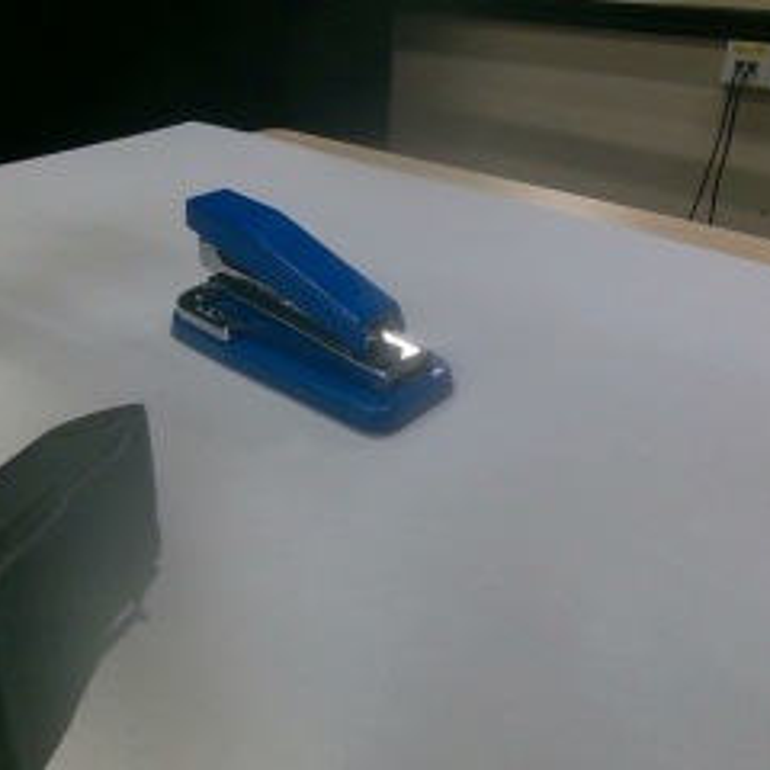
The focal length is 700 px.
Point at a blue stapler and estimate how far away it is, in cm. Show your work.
Position in the image: (283, 316)
Endpoints: (273, 387), (337, 258)
Apparent size = sqrt((337 - 273)^2 + (387 - 258)^2) = 144 px
Physical size ≈ 5.7 cm
Depth = focal length * physical size / apparent size = 700 * 5.7 / 144 = 27.7 cm
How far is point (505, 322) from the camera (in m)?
0.33
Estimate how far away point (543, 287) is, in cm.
36.2
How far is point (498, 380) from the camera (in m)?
0.29
